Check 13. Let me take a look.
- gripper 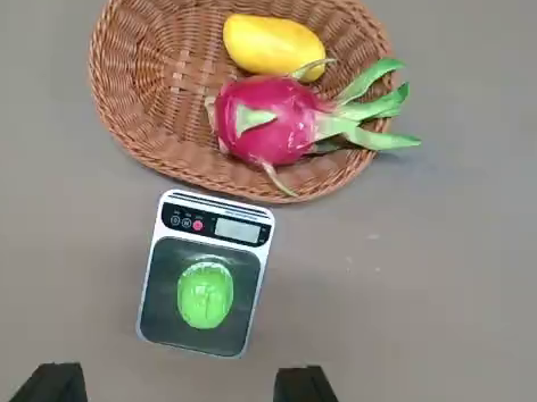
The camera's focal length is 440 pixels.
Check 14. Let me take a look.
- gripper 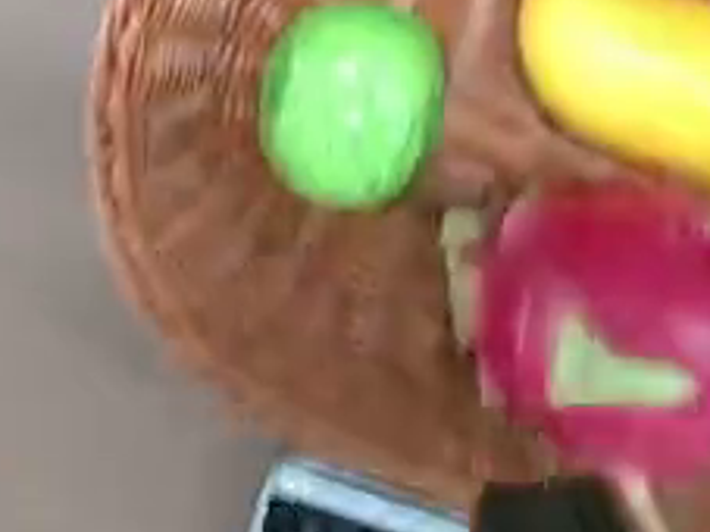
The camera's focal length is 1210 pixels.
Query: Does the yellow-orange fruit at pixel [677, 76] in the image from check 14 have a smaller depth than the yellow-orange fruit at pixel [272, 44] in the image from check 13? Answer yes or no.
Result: yes
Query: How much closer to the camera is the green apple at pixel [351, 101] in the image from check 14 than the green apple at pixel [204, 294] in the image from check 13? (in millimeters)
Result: 71 mm
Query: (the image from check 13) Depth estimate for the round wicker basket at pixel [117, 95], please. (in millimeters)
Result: 520 mm
